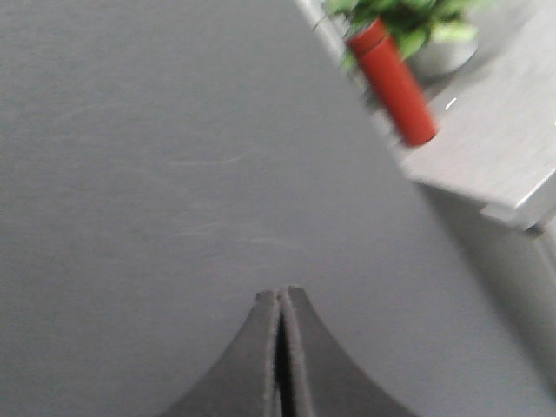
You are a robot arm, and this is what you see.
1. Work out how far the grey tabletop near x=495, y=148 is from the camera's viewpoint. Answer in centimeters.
60.4 centimeters
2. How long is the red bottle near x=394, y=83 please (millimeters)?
214 millimeters
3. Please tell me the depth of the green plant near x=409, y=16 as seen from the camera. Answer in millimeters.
769 millimeters
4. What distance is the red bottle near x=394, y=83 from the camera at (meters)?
0.677 meters
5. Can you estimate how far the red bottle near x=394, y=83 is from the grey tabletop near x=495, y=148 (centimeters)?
18.0 centimeters
